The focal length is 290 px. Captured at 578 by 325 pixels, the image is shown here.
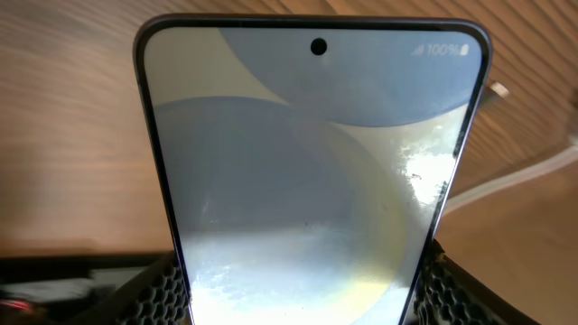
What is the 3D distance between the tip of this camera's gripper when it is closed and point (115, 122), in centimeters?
15.7

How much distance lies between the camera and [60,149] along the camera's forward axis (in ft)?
0.647

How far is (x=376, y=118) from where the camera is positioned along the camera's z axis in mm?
66

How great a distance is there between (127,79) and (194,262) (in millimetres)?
126

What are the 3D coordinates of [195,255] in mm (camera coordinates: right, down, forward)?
(-27, 26, 84)

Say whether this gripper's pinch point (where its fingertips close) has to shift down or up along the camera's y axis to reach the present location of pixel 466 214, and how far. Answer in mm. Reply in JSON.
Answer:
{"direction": "down", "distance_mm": 85}

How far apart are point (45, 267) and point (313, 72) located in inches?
14.72

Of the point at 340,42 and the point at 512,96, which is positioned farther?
the point at 512,96

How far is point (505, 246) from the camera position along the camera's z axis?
816 millimetres

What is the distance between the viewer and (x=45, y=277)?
31.1cm

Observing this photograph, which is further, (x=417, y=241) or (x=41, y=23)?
(x=41, y=23)

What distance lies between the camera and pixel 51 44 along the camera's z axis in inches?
5.46

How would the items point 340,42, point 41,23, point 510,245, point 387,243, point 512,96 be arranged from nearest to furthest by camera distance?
point 340,42, point 387,243, point 41,23, point 512,96, point 510,245

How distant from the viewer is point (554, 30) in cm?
21.8

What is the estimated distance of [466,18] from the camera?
187mm

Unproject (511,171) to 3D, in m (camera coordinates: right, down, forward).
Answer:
(0.367, 0.013, 0.481)

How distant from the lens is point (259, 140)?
0.069 m

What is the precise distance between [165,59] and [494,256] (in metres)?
1.025

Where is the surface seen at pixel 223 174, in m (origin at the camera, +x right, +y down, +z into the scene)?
(-0.016, 0.003, 0.073)

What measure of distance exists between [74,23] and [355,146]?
0.144 m

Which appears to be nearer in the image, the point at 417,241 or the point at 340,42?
the point at 340,42

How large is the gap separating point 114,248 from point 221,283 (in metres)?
0.336

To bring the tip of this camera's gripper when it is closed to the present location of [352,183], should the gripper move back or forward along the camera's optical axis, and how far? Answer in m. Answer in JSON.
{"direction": "back", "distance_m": 0.021}

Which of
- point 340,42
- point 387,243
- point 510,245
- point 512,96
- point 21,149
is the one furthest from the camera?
point 510,245

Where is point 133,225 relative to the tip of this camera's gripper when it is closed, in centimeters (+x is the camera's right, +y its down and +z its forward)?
(-16.8, 3.3, 22.0)

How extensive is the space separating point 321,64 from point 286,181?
0.029 metres

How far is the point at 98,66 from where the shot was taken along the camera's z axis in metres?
0.153
